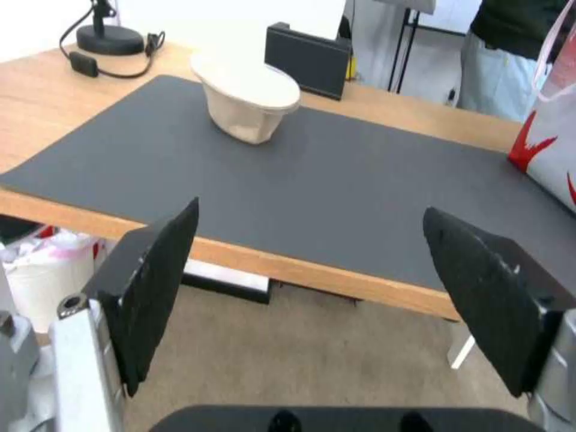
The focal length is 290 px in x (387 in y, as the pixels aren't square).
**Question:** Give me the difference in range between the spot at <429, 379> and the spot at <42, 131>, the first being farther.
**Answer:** 28.9 in

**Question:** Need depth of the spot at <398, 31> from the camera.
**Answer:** 112.6 in

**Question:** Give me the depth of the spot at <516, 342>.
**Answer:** 3.2 in

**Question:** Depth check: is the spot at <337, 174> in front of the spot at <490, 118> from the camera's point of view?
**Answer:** yes

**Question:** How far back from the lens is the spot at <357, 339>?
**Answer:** 47.6 in

